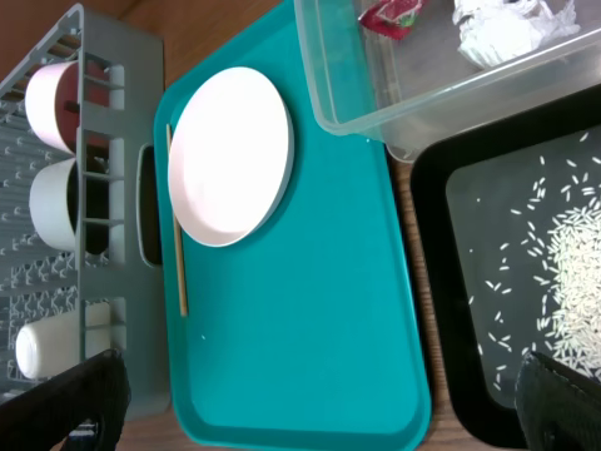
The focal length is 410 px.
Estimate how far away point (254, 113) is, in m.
0.416
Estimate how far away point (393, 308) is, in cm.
31.2
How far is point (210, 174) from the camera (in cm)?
45.0
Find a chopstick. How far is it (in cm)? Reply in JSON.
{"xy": [178, 231], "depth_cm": 48.2}
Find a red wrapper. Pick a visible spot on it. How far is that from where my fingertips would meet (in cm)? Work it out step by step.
Where the fingertips would meet: pixel (319, 373), depth ~ 9.5 cm
Red wrapper: pixel (378, 20), depth ~ 30.1 cm
Ahead = object depth - fingertip depth = 30.1 - 9.5 = 20.6 cm
Right of the fingertips ~ 4.3 cm
Down from the fingertips ~ -18.6 cm
Straight-line distance = sqrt(ahead**2 + right**2 + down**2) = sqrt(20.6**2 + 4.3**2 + (-18.6)**2) = 28.1 cm
